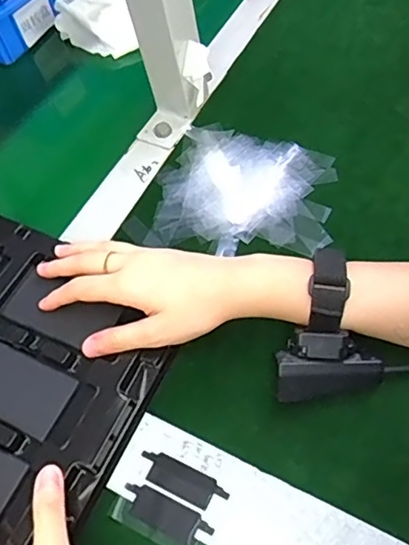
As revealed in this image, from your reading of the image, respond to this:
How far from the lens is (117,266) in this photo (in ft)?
1.28

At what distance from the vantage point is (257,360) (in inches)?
15.64

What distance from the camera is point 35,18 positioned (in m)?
0.62

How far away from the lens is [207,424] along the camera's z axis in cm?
38.5

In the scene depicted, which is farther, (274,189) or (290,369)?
(274,189)

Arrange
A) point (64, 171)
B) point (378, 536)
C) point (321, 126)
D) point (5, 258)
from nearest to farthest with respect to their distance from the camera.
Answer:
1. point (378, 536)
2. point (5, 258)
3. point (321, 126)
4. point (64, 171)

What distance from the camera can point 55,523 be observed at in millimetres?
336

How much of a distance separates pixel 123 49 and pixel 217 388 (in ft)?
1.32

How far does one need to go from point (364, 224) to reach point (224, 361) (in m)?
0.17

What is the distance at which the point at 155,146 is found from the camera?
0.52 metres

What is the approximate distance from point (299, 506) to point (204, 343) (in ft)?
0.41

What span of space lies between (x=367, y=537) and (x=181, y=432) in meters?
0.13

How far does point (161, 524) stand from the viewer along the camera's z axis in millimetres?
362

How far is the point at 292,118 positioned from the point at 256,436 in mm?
299

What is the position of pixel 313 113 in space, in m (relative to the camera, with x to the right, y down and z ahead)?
(0.108, -0.158, 0.511)

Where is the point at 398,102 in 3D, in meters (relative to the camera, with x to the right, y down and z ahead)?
(0.196, -0.171, 0.510)

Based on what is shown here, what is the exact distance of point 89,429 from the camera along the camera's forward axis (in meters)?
0.37

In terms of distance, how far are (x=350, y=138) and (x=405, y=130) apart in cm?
5.5

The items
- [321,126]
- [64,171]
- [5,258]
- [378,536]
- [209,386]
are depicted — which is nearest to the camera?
[378,536]

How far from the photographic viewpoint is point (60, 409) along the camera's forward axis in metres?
0.39

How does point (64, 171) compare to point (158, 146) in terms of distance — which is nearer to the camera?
point (158, 146)

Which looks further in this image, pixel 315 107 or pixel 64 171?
pixel 64 171

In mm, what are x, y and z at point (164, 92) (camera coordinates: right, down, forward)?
(-39, -175, 512)
